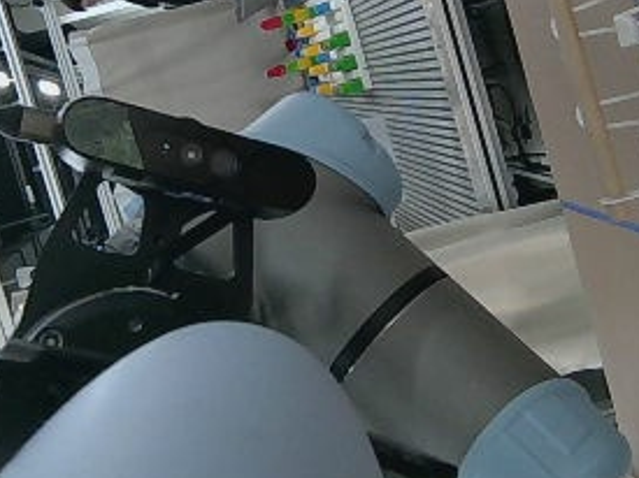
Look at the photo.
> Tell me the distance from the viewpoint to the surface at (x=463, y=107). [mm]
I'd estimate 2005 millimeters.
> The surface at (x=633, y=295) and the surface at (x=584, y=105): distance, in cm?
About 59.7 centimeters.
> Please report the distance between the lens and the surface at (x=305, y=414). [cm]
I'd say 17.7 centimeters.
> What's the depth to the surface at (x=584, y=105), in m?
The camera is 0.728 meters from the surface at (x=584, y=105).
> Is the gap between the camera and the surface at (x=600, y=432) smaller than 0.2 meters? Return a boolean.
false
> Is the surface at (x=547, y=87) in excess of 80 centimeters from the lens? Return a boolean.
true
